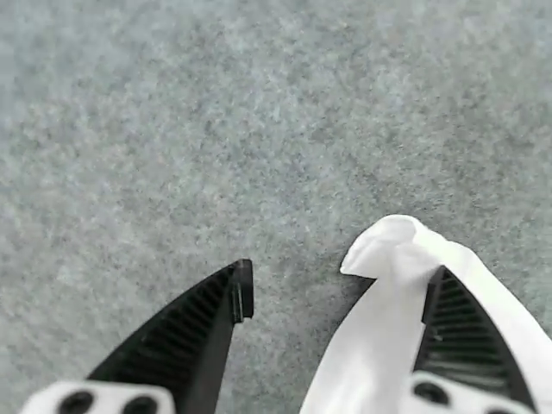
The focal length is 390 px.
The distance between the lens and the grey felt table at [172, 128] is 14 cm.
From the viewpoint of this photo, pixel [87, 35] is 13 cm away.
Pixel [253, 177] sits 15 cm from the camera.
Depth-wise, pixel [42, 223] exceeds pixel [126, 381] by 7 cm.
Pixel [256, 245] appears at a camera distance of 15 cm.
